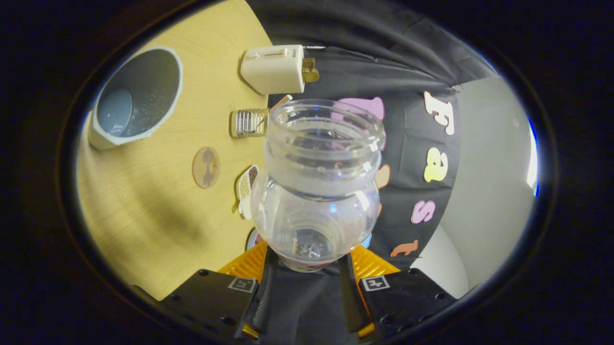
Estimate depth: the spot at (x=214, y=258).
about 24.6 centimeters
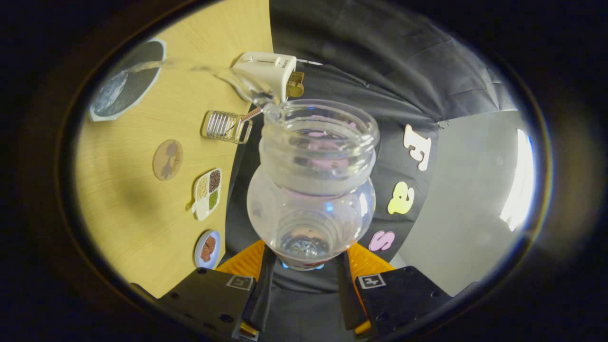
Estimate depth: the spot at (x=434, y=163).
about 94.4 centimeters
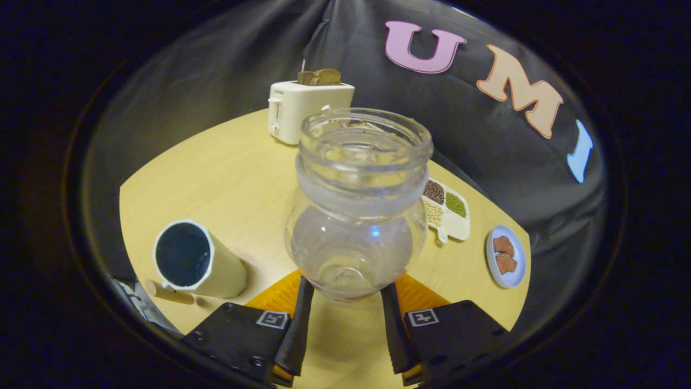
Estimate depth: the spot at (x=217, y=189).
about 28.8 centimeters
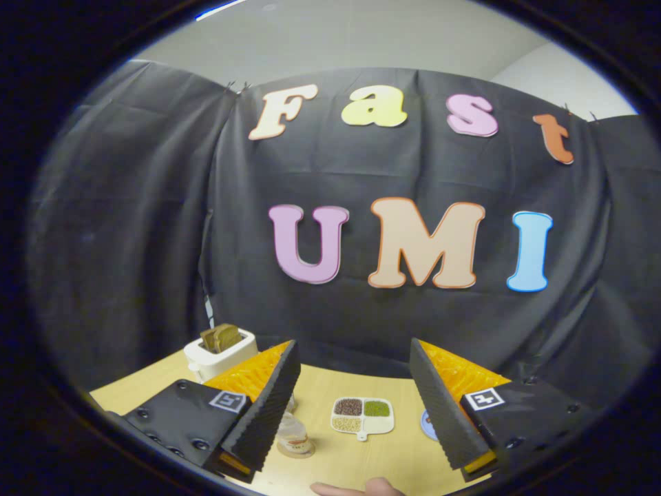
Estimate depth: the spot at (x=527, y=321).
about 47.3 centimeters
